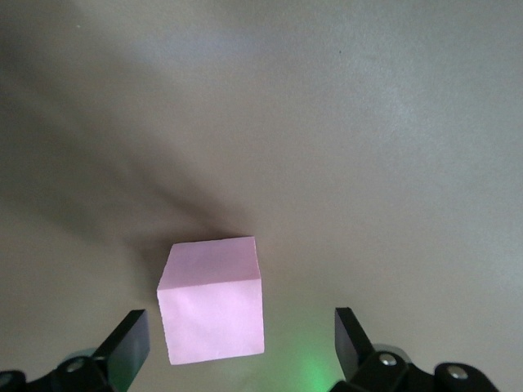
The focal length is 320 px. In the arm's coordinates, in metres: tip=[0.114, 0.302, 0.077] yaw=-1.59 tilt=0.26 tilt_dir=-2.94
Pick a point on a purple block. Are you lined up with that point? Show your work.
Purple block: pixel (209, 287)
Where the gripper would land: (242, 273)
Gap right in the picture ≈ -0.019 m
Gap up in the picture ≈ -0.003 m
Picture right, in the arm's axes = (cos(yaw), sin(yaw)) = (cos(-1.59), sin(-1.59)) = (-0.019, -1.000)
Picture up, in the arm's axes = (-sin(yaw), cos(yaw)) = (1.000, -0.019)
Move = gap right × picture right + gap up × picture up = -0.019 × (-0.019, -1.000) + (-0.003) × (1.000, -0.019) = (-0.003, 0.019) m
Goal = tip + move = (0.114, 0.302) + (-0.003, 0.019) = (0.111, 0.321) m
Distance to move = √((-0.003)² + 0.019²) = 0.019 m
Lined up (within 0.02 m)? 0.019 < 0.02, so yes
